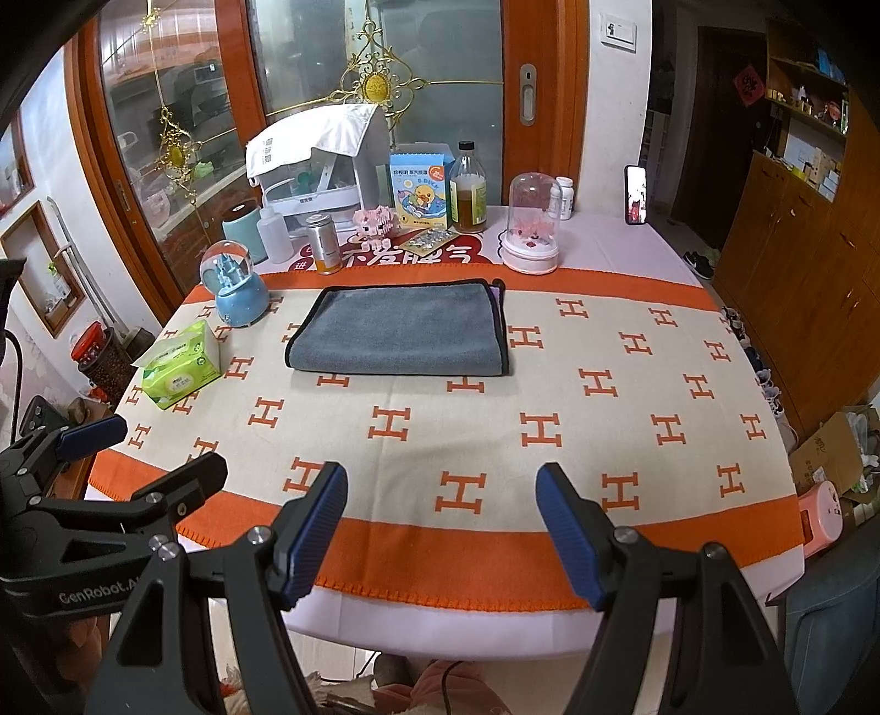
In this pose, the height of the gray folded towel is 3.0 cm.
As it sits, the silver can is 11.2 cm tall.
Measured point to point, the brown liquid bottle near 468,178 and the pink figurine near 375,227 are 21.0 cm apart.
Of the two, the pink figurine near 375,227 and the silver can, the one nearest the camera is the silver can.
